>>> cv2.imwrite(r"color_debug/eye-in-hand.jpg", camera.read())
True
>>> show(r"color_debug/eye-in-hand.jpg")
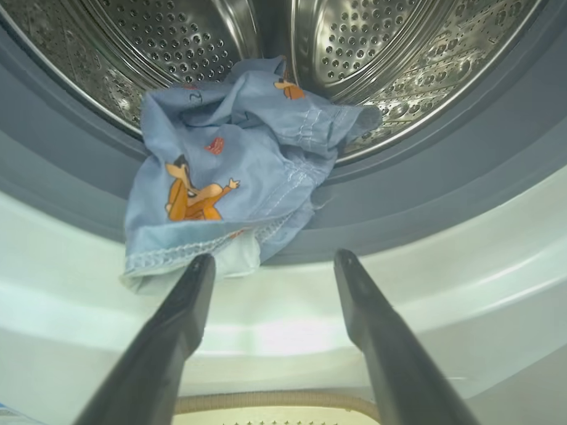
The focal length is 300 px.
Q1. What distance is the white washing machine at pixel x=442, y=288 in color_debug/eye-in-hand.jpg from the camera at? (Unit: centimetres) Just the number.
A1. 17.9

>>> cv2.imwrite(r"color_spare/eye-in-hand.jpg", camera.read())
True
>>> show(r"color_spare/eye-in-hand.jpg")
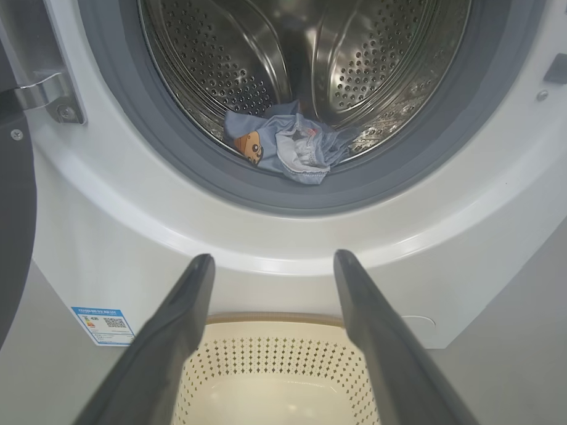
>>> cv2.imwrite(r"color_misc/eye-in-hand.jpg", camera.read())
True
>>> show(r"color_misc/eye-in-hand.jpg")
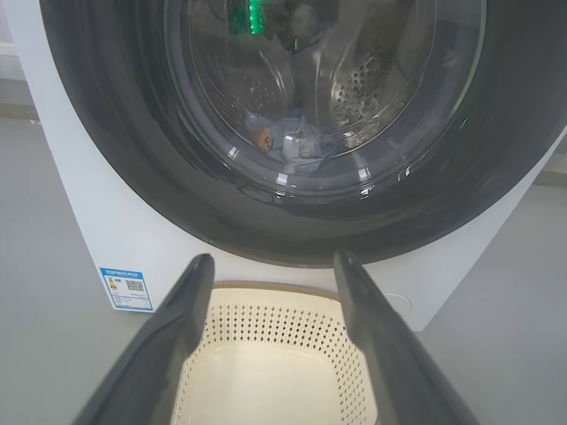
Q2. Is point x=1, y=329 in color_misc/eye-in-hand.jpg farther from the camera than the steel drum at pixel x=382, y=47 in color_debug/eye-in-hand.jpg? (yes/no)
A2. Yes.

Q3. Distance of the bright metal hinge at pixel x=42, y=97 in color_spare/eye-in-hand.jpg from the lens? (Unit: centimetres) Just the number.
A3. 19.8

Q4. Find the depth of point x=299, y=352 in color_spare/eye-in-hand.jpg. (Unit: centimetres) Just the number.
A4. 42.0

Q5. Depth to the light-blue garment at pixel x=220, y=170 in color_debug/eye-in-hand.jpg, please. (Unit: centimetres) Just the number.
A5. 15.2

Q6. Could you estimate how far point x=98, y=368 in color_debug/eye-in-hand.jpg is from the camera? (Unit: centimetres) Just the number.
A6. 18.9

